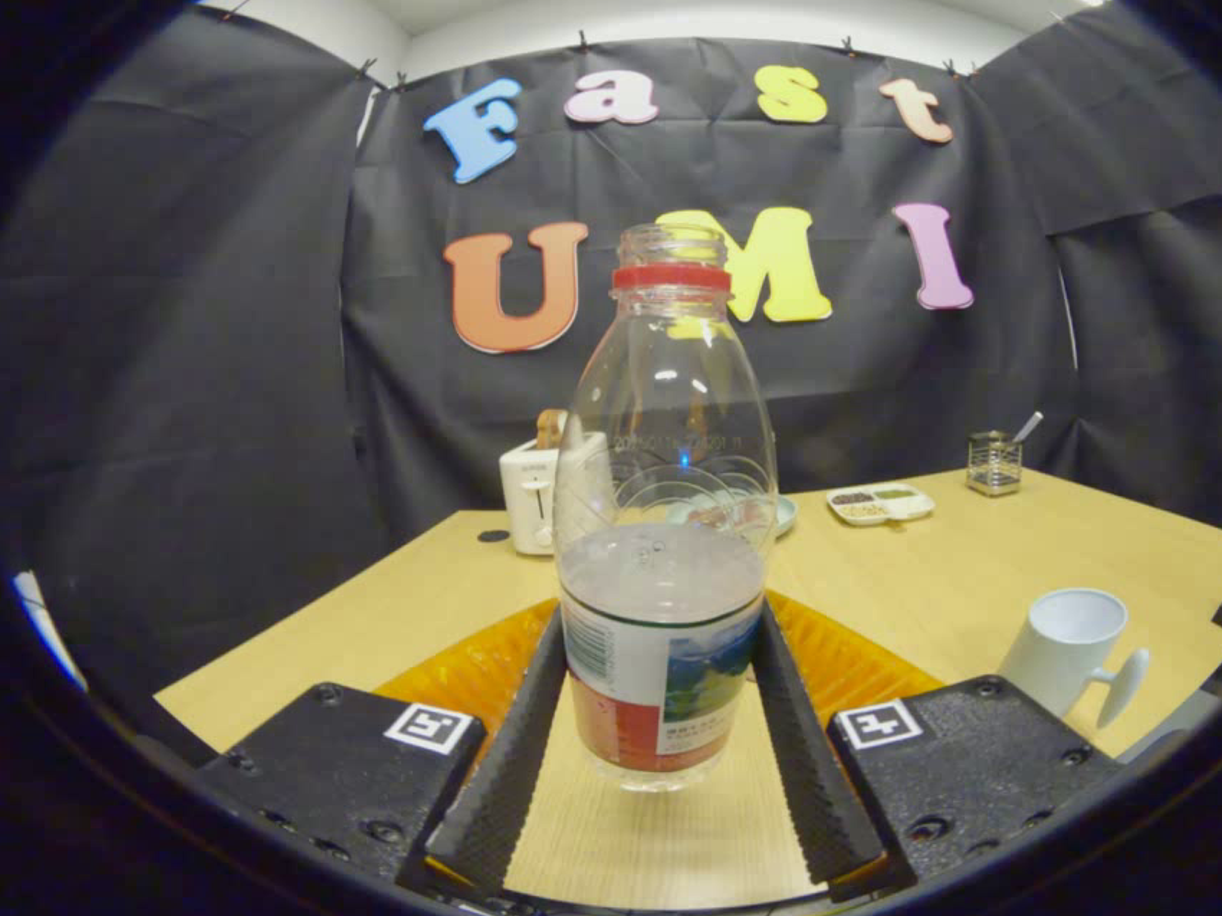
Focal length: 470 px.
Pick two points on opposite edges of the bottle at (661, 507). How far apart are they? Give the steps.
Actual span ≈ 5.4 cm
Edges: (555, 507), (774, 507)
Span in the image = 774 - 555 = 219 px
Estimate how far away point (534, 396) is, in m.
0.926
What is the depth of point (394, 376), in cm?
91.6
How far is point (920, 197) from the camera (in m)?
0.879
